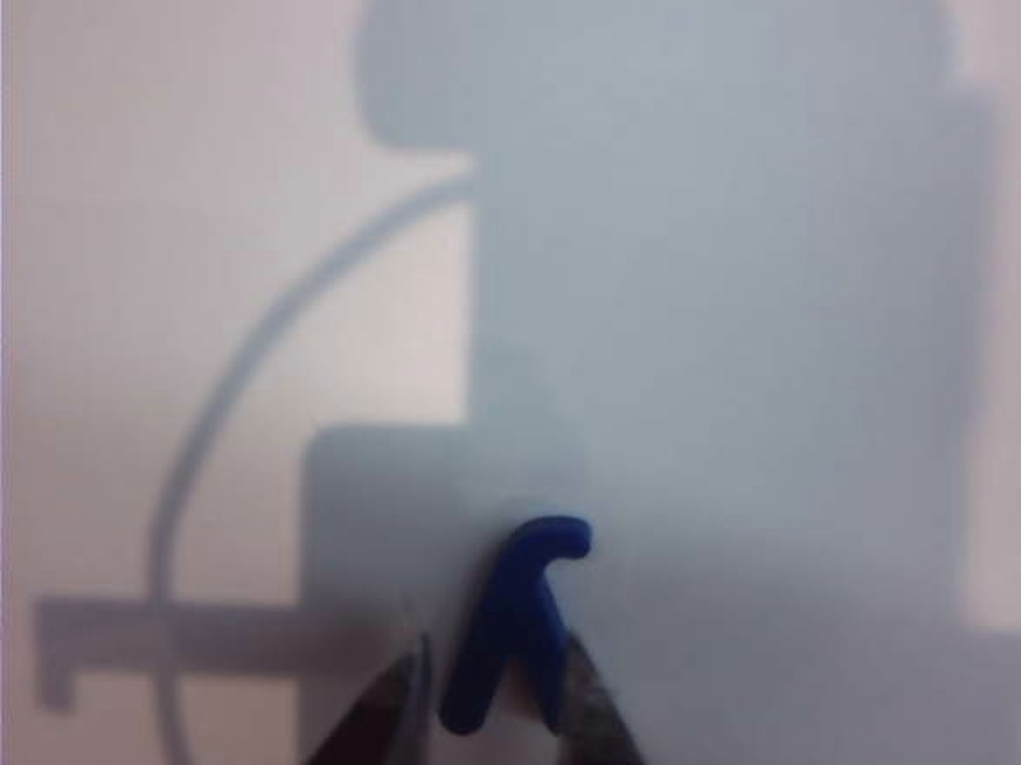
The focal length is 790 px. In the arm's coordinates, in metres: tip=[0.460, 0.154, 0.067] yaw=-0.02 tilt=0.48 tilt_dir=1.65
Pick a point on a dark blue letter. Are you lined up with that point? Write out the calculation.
Dark blue letter: at (517, 618)
Where the gripper would land: (518, 577)
Gap right in the picture ≈ 0.000 m
Gap up in the picture ≈ -0.006 m
Picture right, in the arm's axes = (cos(yaw), sin(yaw)) = (cos(-0.02), sin(-0.02)) = (1.000, -0.020)
Picture up, in the arm's axes = (-sin(yaw), cos(yaw)) = (0.020, 1.000)
Move = gap right × picture right + gap up × picture up = 0.000 × (1.000, -0.020) + (-0.006) × (0.020, 1.000) = (0.000, -0.006) m
Target = tip + move = (0.460, 0.154) + (0.000, -0.006) = (0.460, 0.148) m
Distance to move = √(0.000² + (-0.006)²) = 0.006 m
Lined up (within 0.02 m)? 0.006 < 0.02, so yes
